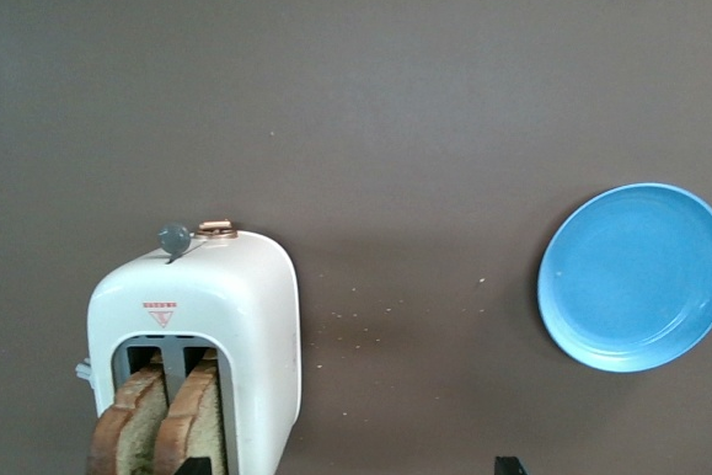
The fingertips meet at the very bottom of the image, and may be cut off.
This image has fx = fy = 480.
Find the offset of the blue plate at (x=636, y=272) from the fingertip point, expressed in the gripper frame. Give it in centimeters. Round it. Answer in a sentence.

The gripper-frame move from the fingertips to the blue plate is 27 centimeters right, 5 centimeters up and 34 centimeters forward.

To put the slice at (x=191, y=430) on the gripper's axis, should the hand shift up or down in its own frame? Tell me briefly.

Shift down.

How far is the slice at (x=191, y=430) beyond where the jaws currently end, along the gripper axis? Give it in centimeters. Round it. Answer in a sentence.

For the fingertips to be even with the slice at (x=191, y=430), the arm must advance 14 centimeters.

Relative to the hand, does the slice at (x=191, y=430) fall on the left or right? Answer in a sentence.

To grasp the slice at (x=191, y=430), the jaws have to slide left.

